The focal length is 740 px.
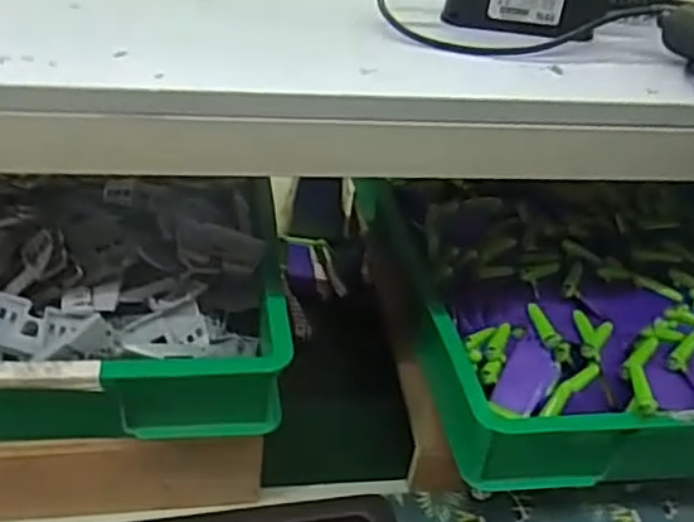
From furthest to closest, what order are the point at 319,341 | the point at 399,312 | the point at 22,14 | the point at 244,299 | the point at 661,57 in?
1. the point at 319,341
2. the point at 399,312
3. the point at 244,299
4. the point at 661,57
5. the point at 22,14

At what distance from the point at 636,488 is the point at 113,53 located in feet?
1.85

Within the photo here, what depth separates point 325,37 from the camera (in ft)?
1.82

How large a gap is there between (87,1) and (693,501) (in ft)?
2.19

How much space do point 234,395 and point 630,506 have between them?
0.37 metres

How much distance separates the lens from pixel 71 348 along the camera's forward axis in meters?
0.51

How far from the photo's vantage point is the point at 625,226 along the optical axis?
78.0 cm

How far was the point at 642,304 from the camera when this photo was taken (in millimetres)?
656

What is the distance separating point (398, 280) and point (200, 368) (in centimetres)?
28.2

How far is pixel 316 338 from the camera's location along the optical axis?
837mm

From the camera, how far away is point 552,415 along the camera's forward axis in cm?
57.9

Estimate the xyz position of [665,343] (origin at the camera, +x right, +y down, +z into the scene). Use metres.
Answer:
(0.258, 0.067, 0.611)

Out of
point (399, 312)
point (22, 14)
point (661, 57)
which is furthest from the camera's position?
point (399, 312)

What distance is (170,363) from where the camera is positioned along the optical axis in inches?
20.66

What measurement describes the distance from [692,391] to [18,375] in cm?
51.0

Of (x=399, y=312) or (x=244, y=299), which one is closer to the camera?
(x=244, y=299)

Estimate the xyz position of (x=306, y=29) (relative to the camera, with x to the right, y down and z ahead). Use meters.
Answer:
(-0.030, -0.174, 0.561)

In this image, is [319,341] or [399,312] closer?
[399,312]

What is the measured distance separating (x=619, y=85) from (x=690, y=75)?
0.07 m

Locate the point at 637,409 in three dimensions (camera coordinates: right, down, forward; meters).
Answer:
(0.223, 0.114, 0.579)

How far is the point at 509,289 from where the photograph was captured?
0.66 m

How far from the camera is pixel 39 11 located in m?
0.53

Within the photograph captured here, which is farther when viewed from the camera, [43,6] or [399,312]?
[399,312]
